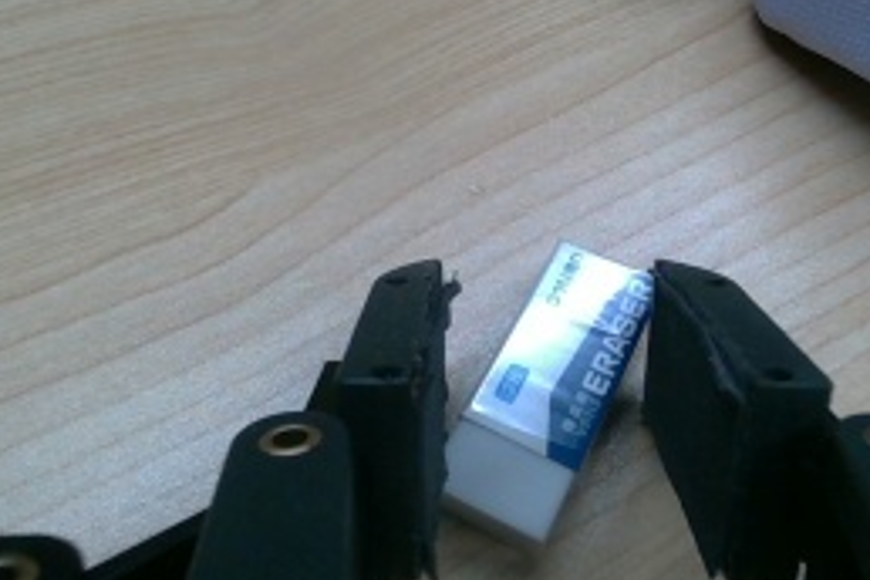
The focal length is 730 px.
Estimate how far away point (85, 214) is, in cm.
13.1
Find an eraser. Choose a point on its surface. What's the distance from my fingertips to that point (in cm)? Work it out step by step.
Where the fingertips would meet: pixel (538, 328), depth ≈ 11.4 cm
Eraser: pixel (531, 419), depth ≈ 9.4 cm
Forward = object depth - fingertip depth = 9.4 - 11.4 = -2.0 cm
Right of the fingertips ≈ -0.2 cm
Down from the fingertips ≈ 1.0 cm
Total distance = √(forward² + right² + down²) = √((-2.0)² + (-0.2)² + 1.0²) = 2.2 cm
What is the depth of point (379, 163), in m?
0.137
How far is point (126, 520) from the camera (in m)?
0.103
